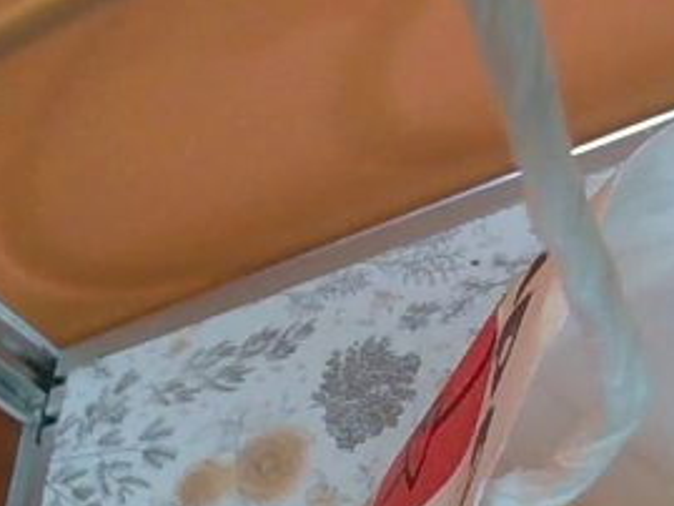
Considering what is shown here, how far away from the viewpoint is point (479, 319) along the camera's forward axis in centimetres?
46.5

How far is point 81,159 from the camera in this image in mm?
546

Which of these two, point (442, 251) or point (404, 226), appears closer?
point (442, 251)

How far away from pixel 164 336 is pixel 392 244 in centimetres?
14.6

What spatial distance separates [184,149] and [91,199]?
6.6 centimetres

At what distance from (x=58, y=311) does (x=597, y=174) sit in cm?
34.8

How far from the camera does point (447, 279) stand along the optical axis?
49.3 cm

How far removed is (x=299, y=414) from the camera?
0.49 meters

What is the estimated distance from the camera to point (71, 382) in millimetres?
597

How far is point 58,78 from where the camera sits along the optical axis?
509mm

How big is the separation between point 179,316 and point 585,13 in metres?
0.29

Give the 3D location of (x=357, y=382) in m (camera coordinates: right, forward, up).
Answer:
(0.011, 0.481, -0.064)

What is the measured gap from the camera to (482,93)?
0.51m

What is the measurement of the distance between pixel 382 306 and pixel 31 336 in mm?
264

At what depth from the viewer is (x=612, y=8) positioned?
47.4 cm

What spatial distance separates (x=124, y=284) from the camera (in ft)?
2.03

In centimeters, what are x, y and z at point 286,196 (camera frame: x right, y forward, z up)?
(-2.7, 56.4, 3.1)

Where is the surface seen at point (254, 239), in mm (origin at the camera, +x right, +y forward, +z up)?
(-48, 589, 8)

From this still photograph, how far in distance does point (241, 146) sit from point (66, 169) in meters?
0.10
